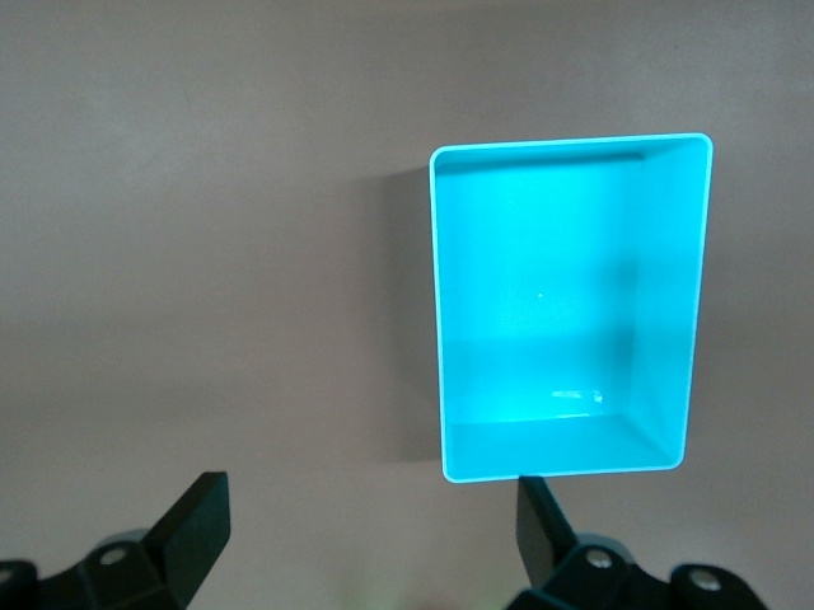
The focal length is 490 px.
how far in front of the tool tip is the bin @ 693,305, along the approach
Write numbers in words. twenty-four centimetres
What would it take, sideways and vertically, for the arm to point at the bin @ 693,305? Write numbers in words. right by twenty-five centimetres; up by three centimetres
